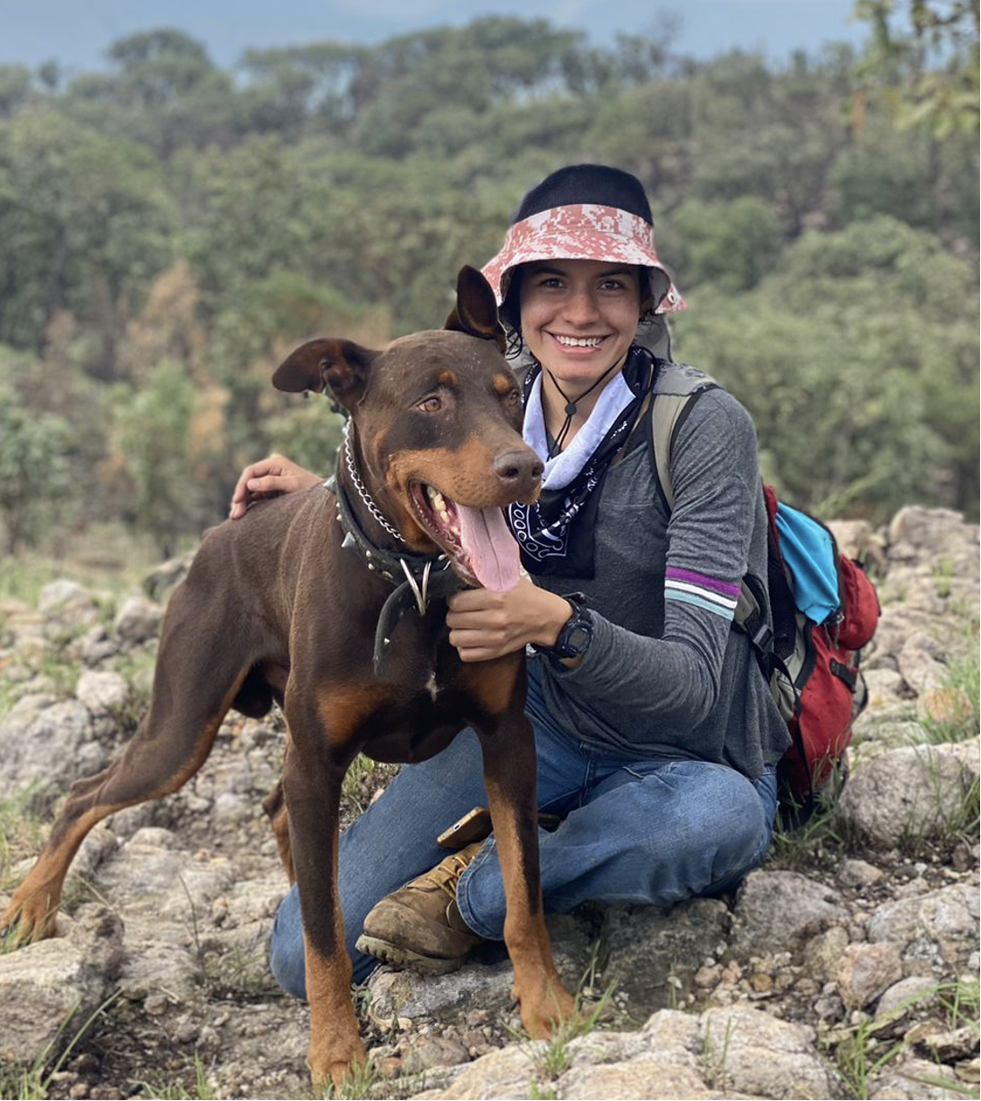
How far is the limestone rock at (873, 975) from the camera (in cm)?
321.1
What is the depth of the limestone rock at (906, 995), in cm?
310.5
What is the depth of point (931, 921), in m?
3.326
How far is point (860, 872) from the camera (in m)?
3.787
